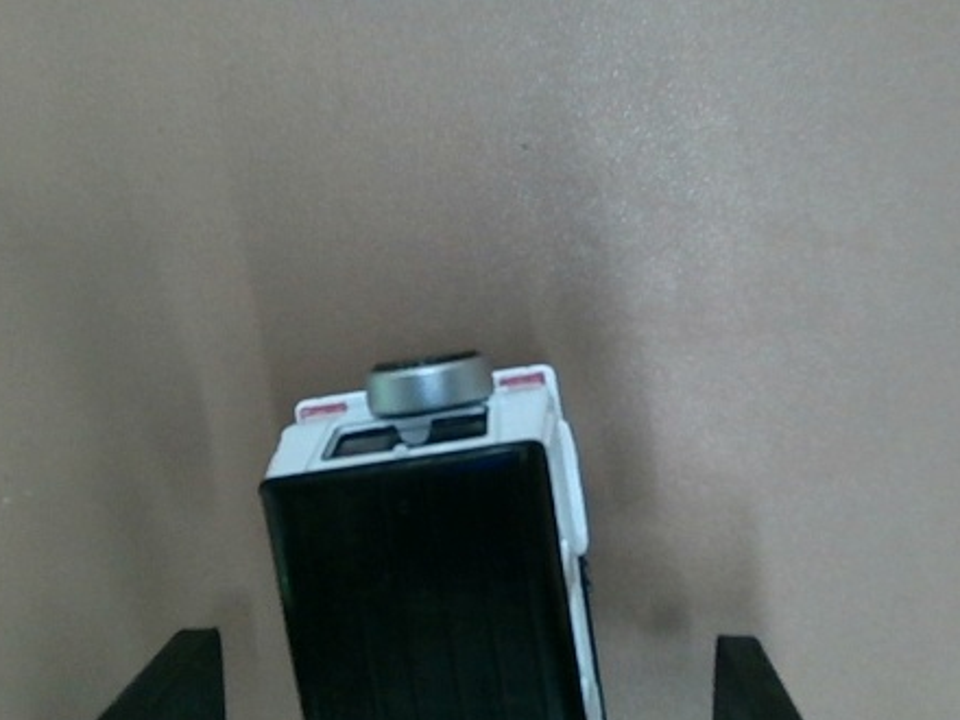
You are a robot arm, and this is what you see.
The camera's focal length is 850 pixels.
### Tell me how far into the scene the jeep at (430, 631) sits, measured from the camera. Tell me briefly.
I'd say 0.124 meters.

### how much sideways and how much vertical for the gripper to target the jeep at (430, 631)
Tell me briefly.
Move 0.005 meters left and 0.023 meters up to align with the jeep at (430, 631).

